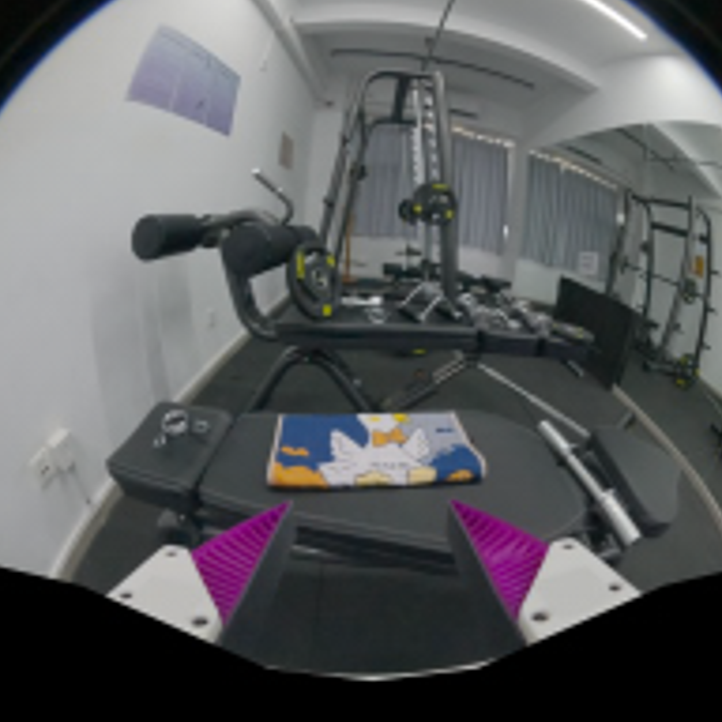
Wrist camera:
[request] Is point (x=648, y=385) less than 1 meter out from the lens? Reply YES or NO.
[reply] NO
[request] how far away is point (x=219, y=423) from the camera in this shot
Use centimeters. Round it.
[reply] 64 centimeters
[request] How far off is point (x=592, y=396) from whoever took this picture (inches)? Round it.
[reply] 79 inches
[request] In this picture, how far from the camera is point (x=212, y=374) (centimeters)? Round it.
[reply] 188 centimeters
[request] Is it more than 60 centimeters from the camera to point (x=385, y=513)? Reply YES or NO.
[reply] NO
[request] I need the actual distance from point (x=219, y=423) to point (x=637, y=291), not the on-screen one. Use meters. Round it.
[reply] 5.74 meters
